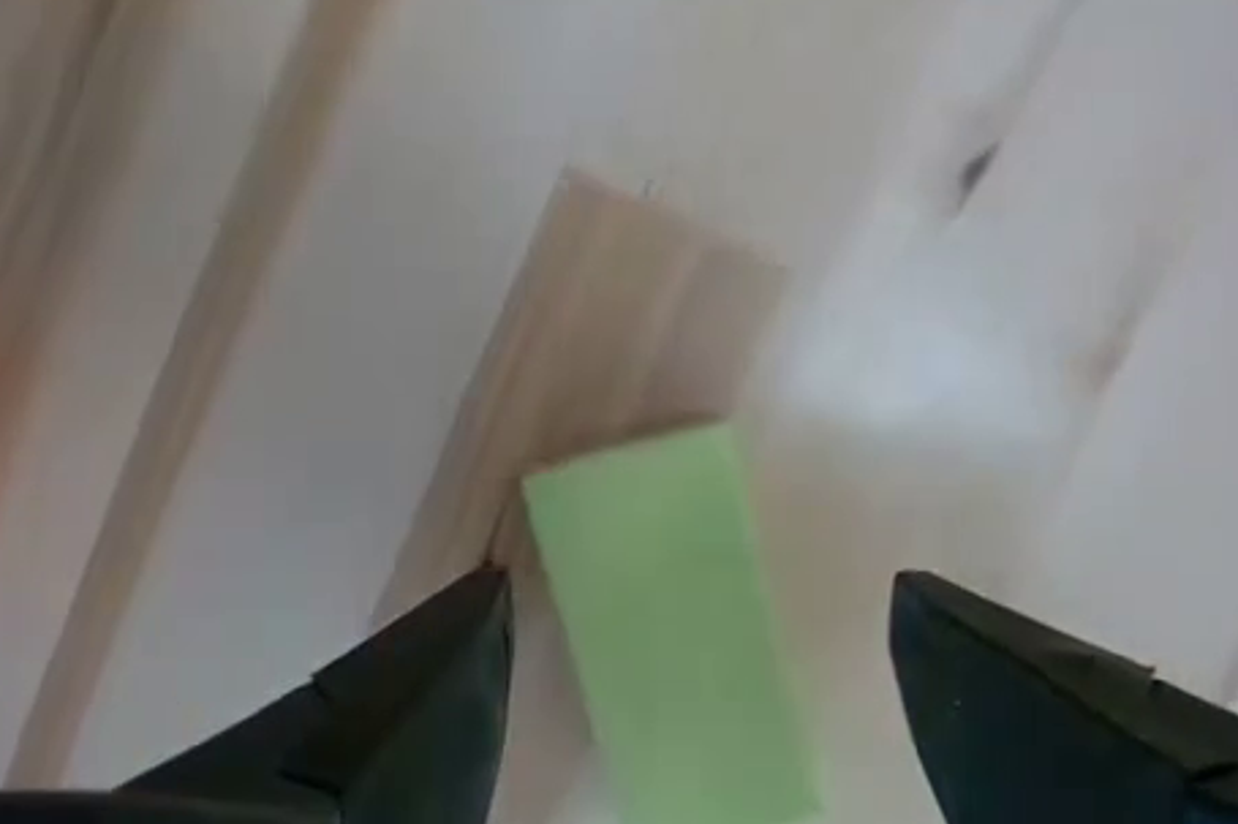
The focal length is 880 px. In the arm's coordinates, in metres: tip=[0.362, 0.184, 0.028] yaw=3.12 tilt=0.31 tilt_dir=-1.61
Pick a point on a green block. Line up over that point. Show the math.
Green block: pixel (667, 629)
Going straight down, the gripper lands at: (695, 577)
Gap right in the picture ≈ -0.004 m
Gap up in the picture ≈ -0.008 m
Picture right, in the arm's axes = (cos(yaw), sin(yaw)) = (cos(3.12), sin(3.12)) = (-1.000, 0.022)
Picture up, in the arm's axes = (-sin(yaw), cos(yaw)) = (-0.022, -1.000)
Move = gap right × picture right + gap up × picture up = -0.004 × (-1.000, 0.022) + (-0.008) × (-0.022, -1.000) = (0.004, 0.008) m
New position = tip + move = (0.362, 0.184) + (0.004, 0.008) = (0.366, 0.192) m
Distance to move = √(0.004² + 0.008²) = 0.009 m
Lined up before moving (within 0.02 m)? 0.009 < 0.02, so yes
